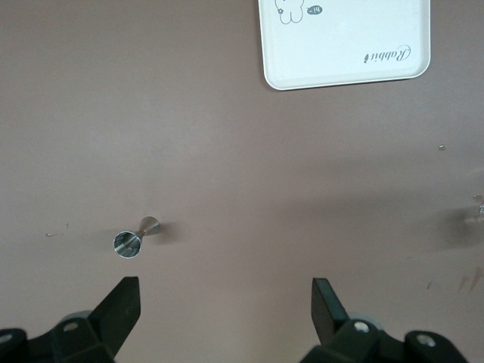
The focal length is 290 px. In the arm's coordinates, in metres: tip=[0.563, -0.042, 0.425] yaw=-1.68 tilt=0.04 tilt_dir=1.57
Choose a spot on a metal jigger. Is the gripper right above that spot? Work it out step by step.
Metal jigger: at (126, 241)
Where the gripper would land: (247, 195)
Error right in the picture ~ -0.207 m
Error up in the picture ~ -0.064 m
Picture right, in the arm's axes = (cos(yaw), sin(yaw)) = (cos(-1.68), sin(-1.68)) = (-0.109, -0.994)
Picture up, in the arm's axes = (-sin(yaw), cos(yaw)) = (0.994, -0.109)
Move = error right * picture right + error up * picture up = -0.207 * (-0.109, -0.994) + (-0.064) * (0.994, -0.109) = (-0.041, 0.213) m
Target = tip + move = (0.563, -0.042) + (-0.041, 0.213) = (0.522, 0.171) m
Length of the move = sqrt((-0.041)**2 + 0.213**2) = 0.217 m
Lined up (within 0.02 m)? 0.217 >= 0.02, so no
